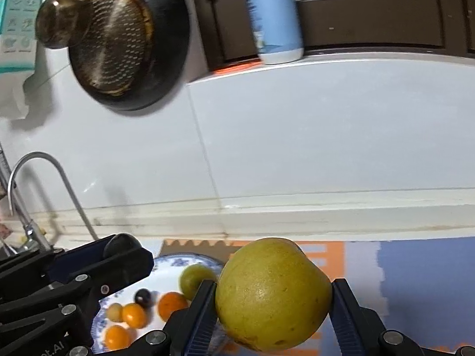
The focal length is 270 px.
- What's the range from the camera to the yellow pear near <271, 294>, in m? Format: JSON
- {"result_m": 0.099}
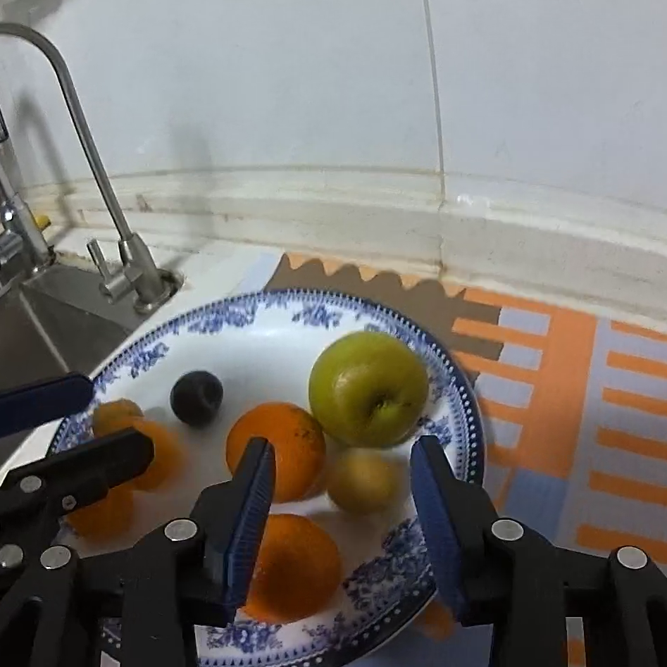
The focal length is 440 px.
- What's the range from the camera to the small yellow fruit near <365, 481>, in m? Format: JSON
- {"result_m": 0.152}
